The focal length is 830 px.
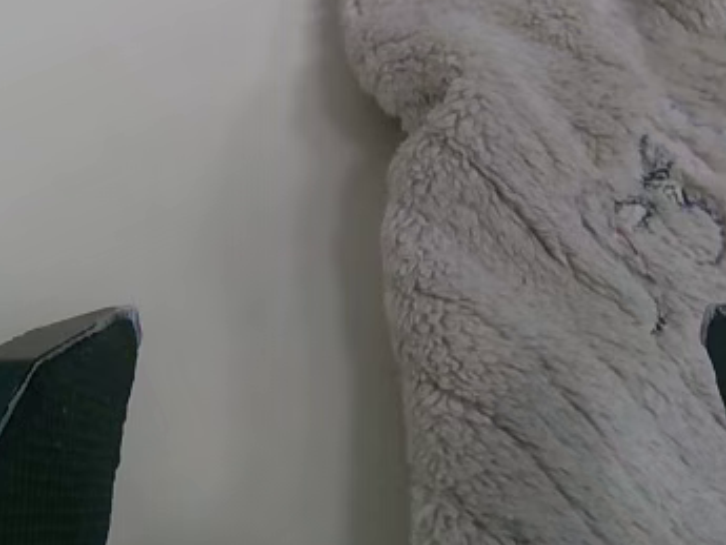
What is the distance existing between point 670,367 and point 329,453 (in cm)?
5.5

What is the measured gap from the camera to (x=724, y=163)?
0.517 ft

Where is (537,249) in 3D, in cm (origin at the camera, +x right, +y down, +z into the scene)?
(2.9, -0.4, 13.7)

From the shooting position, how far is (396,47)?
0.536 ft

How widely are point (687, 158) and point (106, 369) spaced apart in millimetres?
114

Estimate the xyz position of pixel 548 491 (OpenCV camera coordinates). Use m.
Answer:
(0.026, 0.031, 0.118)

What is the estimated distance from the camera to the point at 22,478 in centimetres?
6.8

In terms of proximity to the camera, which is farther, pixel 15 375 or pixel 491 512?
pixel 491 512

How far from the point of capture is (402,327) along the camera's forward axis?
0.132 meters

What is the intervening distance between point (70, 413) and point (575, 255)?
8.7cm

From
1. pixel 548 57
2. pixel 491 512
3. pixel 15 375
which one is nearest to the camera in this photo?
pixel 15 375

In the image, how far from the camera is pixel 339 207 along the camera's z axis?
0.159 meters

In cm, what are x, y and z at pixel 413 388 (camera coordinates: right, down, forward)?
(0.8, 1.8, 12.7)

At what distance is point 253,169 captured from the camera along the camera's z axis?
167mm

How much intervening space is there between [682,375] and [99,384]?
88 mm

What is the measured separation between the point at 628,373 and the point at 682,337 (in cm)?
1.3

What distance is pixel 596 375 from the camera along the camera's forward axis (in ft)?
0.419

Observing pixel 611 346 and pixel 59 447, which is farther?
pixel 611 346

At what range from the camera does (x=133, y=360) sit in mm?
101

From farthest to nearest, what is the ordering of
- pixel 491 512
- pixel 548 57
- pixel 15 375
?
pixel 548 57 → pixel 491 512 → pixel 15 375

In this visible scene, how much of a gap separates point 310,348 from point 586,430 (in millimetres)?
46

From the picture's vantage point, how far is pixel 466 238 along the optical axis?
5.41 inches
